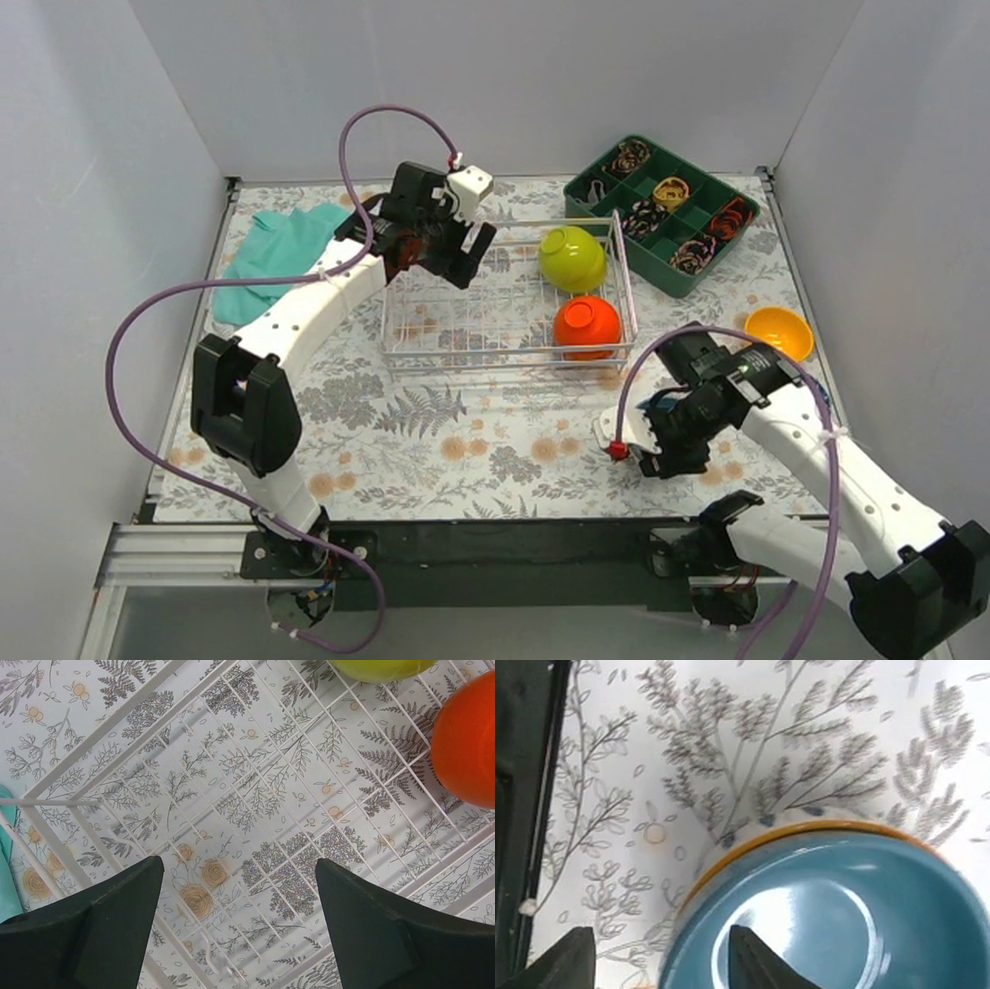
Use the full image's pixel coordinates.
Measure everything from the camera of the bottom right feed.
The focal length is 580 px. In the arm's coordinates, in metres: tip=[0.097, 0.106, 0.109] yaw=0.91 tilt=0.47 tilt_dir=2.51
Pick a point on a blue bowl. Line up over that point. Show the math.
Blue bowl: at (829, 961)
Going straight down, the gripper lands at: (667, 815)
Gap right in the picture ≈ 0.064 m
Gap up in the picture ≈ -0.049 m
Picture right, in the arm's axes = (cos(yaw), sin(yaw)) = (cos(0.91), sin(0.91)) = (0.614, 0.790)
Picture up, in the arm's axes = (-sin(yaw), cos(yaw)) = (-0.790, 0.614)
Move = gap right × picture right + gap up × picture up = 0.064 × (0.614, 0.790) + (-0.049) × (-0.790, 0.614) = (0.078, 0.020) m
New position = tip + move = (0.097, 0.106) + (0.078, 0.020) = (0.175, 0.126) m
Length of the move = √(0.078² + 0.020²) = 0.081 m
Already lined up (within 0.02 m)? 0.081 ≥ 0.02, so no
